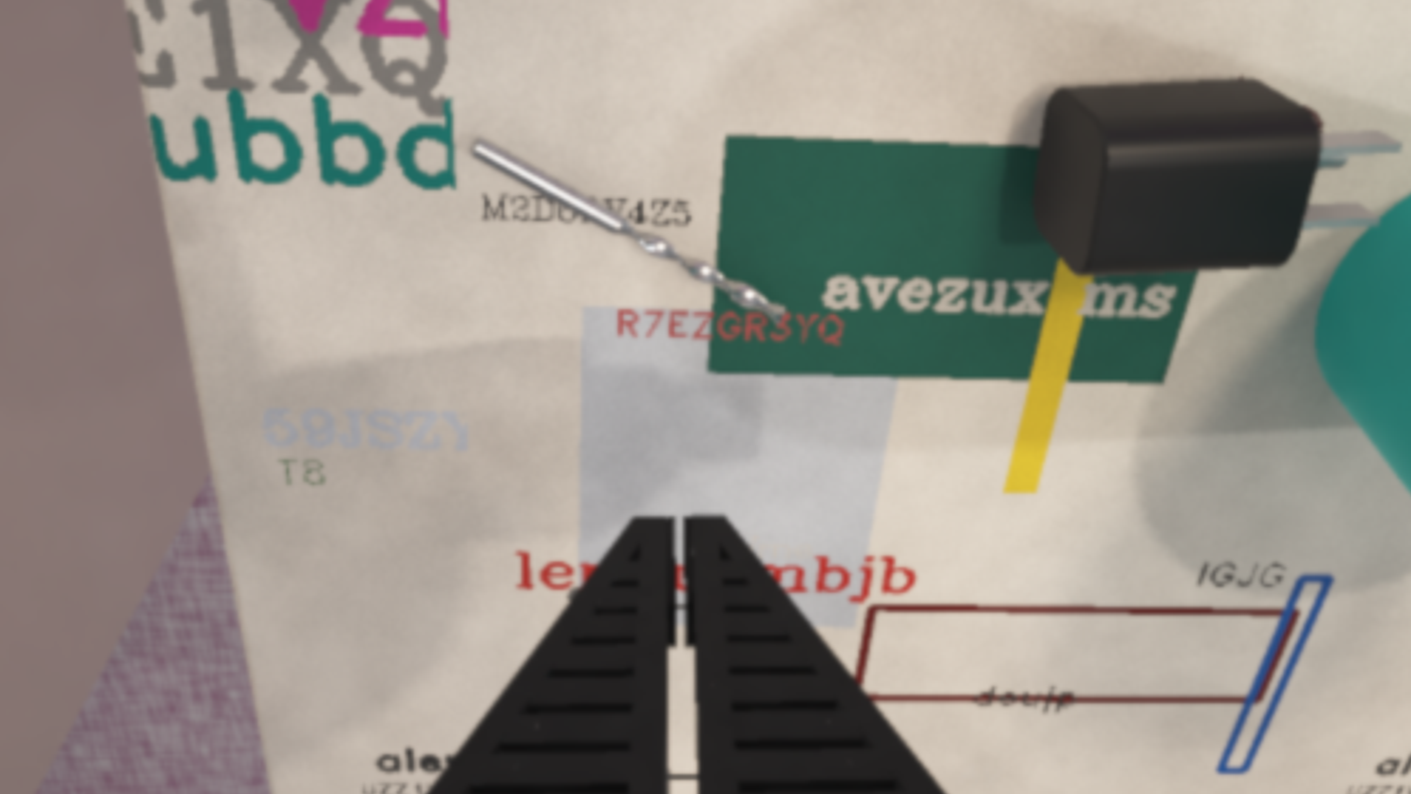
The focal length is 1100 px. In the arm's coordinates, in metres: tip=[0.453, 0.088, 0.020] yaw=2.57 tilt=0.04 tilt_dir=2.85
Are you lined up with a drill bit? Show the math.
Drill bit: pixel (613, 222)
Spot straight below the gripper: (661, 267)
Error right in the image ≈ -0.008 m
Error up in the image ≈ 0.011 m
Image right, in the arm's axes = (cos(yaw), sin(yaw)) = (cos(2.57), sin(2.57)) = (-0.841, 0.541)
Image up, in the arm's axes = (-sin(yaw), cos(yaw)) = (-0.541, -0.841)
Move = error right × image right + error up × image up = -0.008 × (-0.841, 0.541) + 0.011 × (-0.541, -0.841) = (0.001, -0.014) m
Goal = tip + move = (0.453, 0.088) + (0.001, -0.014) = (0.454, 0.074) m
Distance to move = √(0.001² + (-0.014)²) = 0.014 m
Lined up (within 0.02 m)? 0.014 < 0.02, so yes
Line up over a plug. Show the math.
Plug: pixel (1185, 177)
Spot straight below the gripper: (661, 267)
Error right in the image ≈ 0.080 m
Error up in the image ≈ 0.027 m
Image right, in the arm's axes = (cos(yaw), sin(yaw)) = (cos(2.57), sin(2.57)) = (-0.841, 0.541)
Image up, in the arm's axes = (-sin(yaw), cos(yaw)) = (-0.541, -0.841)
Move = error right × image right + error up × image up = 0.080 × (-0.841, 0.541) + 0.027 × (-0.541, -0.841) = (-0.082, 0.021) m
Goal = tip + move = (0.453, 0.088) + (-0.082, 0.021) = (0.371, 0.109) m
Distance to move = √((-0.082)² + 0.021²) = 0.085 m
Lined up before the move (within 0.02 m)? 0.085 ≥ 0.02, so no
